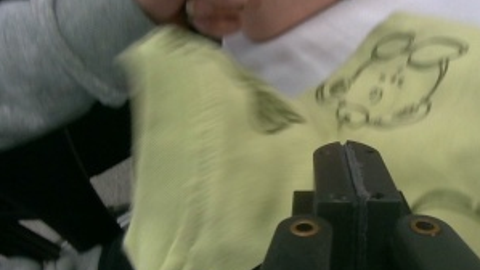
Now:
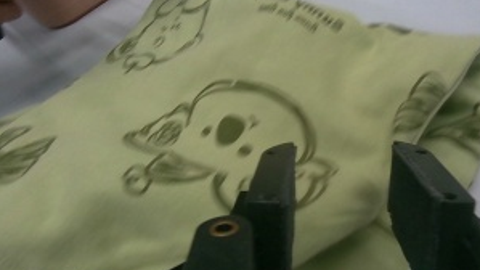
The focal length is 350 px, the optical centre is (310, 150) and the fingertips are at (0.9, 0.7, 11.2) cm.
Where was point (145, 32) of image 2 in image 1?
[359, 76]
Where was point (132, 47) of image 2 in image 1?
[344, 91]
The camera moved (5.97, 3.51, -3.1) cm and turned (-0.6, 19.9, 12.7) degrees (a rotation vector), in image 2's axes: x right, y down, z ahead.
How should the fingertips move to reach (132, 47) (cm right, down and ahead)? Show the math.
Match in image 1: (344, 91)
Lens distortion: small
With the camera's turn undone = (344, 91) rotated by (0.6, -19.9, -12.7) degrees = (206, 93)
Parallax in x = 206 - 132 = 74 px
Pixels from centre = 206 - 310 = -104 px
Depth = (focal length * move right - pixels from centre * move ahead) / parallax = (350 * 5.97 - (-104) * (-3.1)) / 74 = (2089.5 - 322.4) / 74 = 1767.1 / 74 = 23.9 cm
Right of the camera ≈ -12.3 cm
Down from the camera ≈ -7.1 cm
From the fingertips = (right, down, depth) - fingertips = (-12.3, -7.1, 23.9) - (0.9, 0.7, 11.2) = (-13.2, -7.8, 12.7) cm
Would the fingertips close on that exact spot? no
